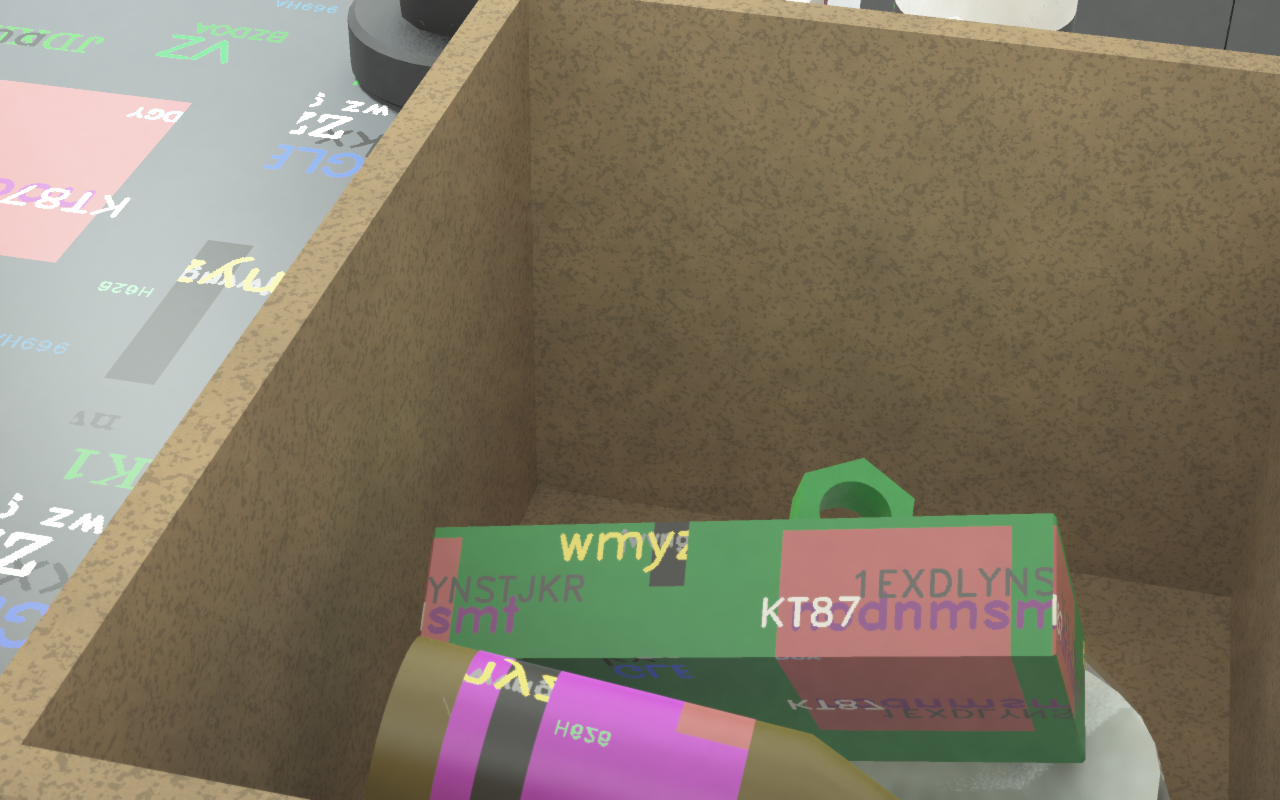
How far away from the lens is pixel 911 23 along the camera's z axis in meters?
0.699

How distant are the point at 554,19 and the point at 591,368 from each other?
0.145 meters

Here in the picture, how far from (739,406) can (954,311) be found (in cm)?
9.5

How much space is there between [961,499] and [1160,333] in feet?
0.347

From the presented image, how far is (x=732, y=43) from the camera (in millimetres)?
711

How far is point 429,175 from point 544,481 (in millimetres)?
229

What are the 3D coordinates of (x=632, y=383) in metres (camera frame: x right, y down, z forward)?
(-0.003, -0.006, 0.803)

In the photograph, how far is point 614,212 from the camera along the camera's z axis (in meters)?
0.761

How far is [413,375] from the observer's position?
25.66 inches

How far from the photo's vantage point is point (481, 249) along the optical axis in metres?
0.708

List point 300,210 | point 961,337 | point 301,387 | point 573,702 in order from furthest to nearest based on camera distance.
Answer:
point 300,210
point 961,337
point 301,387
point 573,702

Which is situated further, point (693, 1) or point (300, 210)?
point (300, 210)

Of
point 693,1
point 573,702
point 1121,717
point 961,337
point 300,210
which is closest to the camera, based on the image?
point 573,702

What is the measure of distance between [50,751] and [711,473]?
42.7 centimetres

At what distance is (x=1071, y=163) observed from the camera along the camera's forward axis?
707 mm

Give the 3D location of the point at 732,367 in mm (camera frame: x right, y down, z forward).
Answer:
(35, -12, 788)

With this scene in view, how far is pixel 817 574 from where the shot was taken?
21.08 inches

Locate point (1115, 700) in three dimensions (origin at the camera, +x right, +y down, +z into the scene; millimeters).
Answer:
(136, 86, 598)

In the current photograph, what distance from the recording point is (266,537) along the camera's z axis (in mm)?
544

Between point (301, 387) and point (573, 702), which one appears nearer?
point (573, 702)

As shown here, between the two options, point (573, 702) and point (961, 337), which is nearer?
point (573, 702)

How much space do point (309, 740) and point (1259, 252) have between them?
35.6cm

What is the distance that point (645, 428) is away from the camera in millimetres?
814
